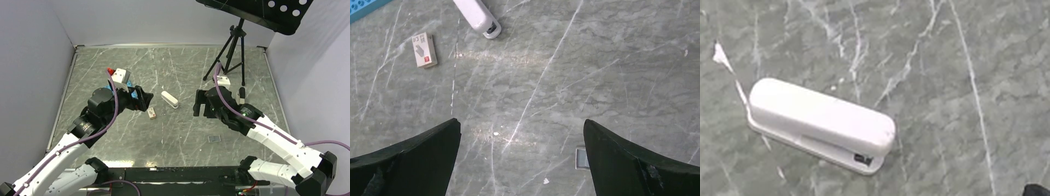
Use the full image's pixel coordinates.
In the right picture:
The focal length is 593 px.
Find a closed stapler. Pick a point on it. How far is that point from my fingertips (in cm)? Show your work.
Where the fingertips would meet: pixel (848, 194), depth ≈ 14.9 cm
Closed stapler: pixel (821, 125), depth ≈ 40.4 cm
Forward = object depth - fingertip depth = 40.4 - 14.9 = 25.5 cm
Right of the fingertips ≈ -2.8 cm
Down from the fingertips ≈ -1.7 cm
Straight-line distance = √(forward² + right² + down²) = √(25.5² + (-2.8)² + (-1.7)²) = 25.7 cm
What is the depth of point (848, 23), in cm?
50.3
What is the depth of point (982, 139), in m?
0.488
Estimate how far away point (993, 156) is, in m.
0.483
